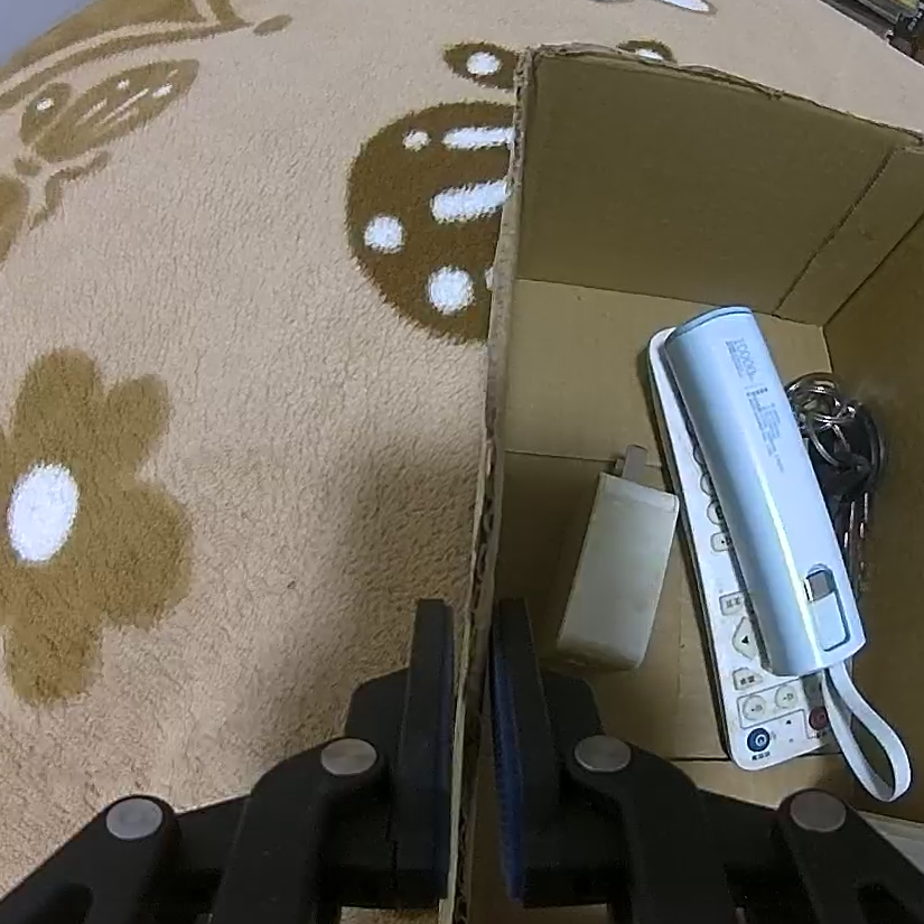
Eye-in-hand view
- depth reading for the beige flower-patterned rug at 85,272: 25 centimeters.
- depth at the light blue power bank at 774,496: 18 centimeters.
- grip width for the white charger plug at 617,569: 3 centimeters.
